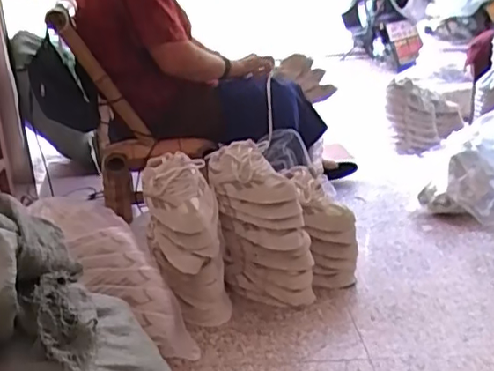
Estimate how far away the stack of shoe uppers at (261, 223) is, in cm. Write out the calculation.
Opposite edges: (249, 140), (278, 306)
Actual size ~ 41.8 cm
Apparent size = sqrt((278 - 249)**2 + (306 - 140)**2) = 169 px
Focal length ~ 580 px
Distance from the camera = focal length * actual size / apparent size = 580 * 41.8 / 169 = 143.5 cm
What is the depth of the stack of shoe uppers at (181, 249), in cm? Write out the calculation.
Opposite edges: (174, 152), (197, 325)
Actual size ~ 40.5 cm
Apparent size = sqrt((197 - 174)**2 + (325 - 152)**2) = 175 px
Distance from the camera = focal length * actual size / apparent size = 580 * 40.5 / 175 = 134.2 cm
